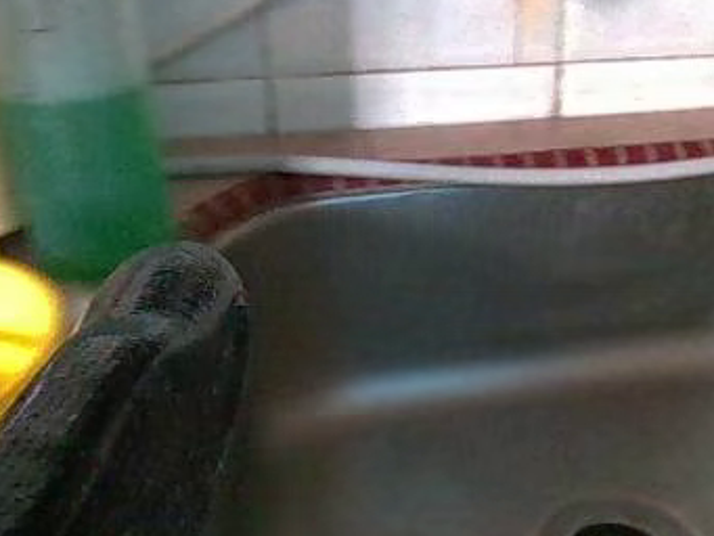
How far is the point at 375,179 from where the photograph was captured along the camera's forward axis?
1.581ft

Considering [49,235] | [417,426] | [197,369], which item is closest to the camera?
[197,369]

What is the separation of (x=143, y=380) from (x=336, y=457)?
424 mm

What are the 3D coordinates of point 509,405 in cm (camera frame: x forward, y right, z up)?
(51.9, 9.5, -8.5)

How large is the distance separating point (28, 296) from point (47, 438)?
0.662 ft

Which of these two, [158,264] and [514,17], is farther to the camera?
[514,17]

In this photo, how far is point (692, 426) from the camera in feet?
1.625

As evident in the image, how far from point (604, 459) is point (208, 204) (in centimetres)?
26.4

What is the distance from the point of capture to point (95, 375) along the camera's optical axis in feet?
0.244

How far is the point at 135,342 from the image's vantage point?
0.259 feet

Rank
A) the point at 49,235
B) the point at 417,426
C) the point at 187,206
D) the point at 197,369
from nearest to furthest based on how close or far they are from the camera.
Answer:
the point at 197,369
the point at 49,235
the point at 187,206
the point at 417,426

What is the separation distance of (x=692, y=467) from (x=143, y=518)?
1.494 feet

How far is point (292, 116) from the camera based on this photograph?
539 mm

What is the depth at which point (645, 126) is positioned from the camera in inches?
20.89

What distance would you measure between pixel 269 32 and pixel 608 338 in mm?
284

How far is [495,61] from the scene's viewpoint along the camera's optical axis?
1.753 ft

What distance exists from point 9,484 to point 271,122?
0.487 m

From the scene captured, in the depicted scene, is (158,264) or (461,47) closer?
(158,264)

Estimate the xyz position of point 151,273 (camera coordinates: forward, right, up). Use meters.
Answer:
(0.095, -0.022, -0.001)

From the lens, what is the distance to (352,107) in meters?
0.539

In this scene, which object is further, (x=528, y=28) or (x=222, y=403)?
(x=528, y=28)

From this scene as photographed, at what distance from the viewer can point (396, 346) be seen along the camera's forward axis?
515 mm

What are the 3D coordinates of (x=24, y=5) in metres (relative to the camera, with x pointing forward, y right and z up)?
(0.321, -0.121, 0.096)
